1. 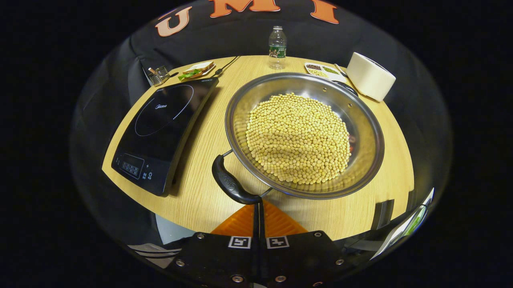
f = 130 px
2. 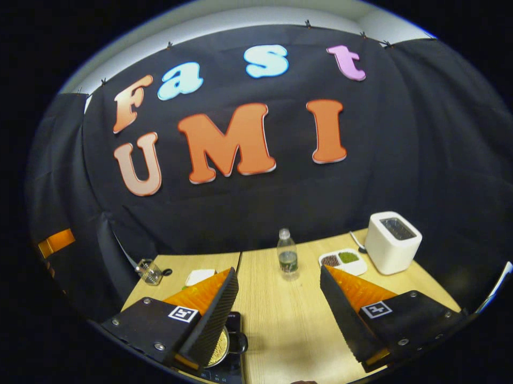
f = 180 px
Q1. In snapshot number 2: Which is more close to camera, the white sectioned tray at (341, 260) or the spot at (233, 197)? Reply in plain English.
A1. The nearer to the camera, of the white sectioned tray at (341, 260) and the spot at (233, 197), is the white sectioned tray at (341, 260).

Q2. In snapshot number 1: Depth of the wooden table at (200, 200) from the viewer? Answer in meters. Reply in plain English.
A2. The estimated depth of the wooden table at (200, 200) from the camera is 0.186 m.

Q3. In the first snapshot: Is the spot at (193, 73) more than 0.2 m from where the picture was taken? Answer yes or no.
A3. Yes.

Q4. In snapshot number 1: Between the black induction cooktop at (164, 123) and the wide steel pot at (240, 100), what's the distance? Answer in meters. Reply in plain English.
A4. The straight-line distance between the black induction cooktop at (164, 123) and the wide steel pot at (240, 100) is 0.171 m.

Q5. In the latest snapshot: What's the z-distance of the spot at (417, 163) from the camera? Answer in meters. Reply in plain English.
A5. The spot at (417, 163) is at a depth of 0.592 m.

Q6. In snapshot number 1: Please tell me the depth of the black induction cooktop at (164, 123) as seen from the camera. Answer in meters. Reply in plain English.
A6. As far as I can tell, the black induction cooktop at (164, 123) is 0.214 m from the camera.

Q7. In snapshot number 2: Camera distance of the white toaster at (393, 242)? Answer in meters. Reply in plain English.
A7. The range from the camera to the white toaster at (393, 242) is 0.348 m.

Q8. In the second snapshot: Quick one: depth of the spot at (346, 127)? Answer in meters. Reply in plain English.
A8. The z-distance from the camera to the spot at (346, 127) is 0.592 m.

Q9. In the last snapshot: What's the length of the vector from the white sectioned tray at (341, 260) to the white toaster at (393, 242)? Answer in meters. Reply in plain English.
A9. The direct distance between the white sectioned tray at (341, 260) and the white toaster at (393, 242) works out to 0.217 m.

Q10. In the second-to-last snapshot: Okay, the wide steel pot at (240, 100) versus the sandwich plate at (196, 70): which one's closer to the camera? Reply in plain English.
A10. Of the wide steel pot at (240, 100) and the sandwich plate at (196, 70), the one in front from the camera's view is the wide steel pot.

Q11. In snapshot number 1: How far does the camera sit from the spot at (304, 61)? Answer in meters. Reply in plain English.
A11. The spot at (304, 61) sits 0.450 m from the camera.

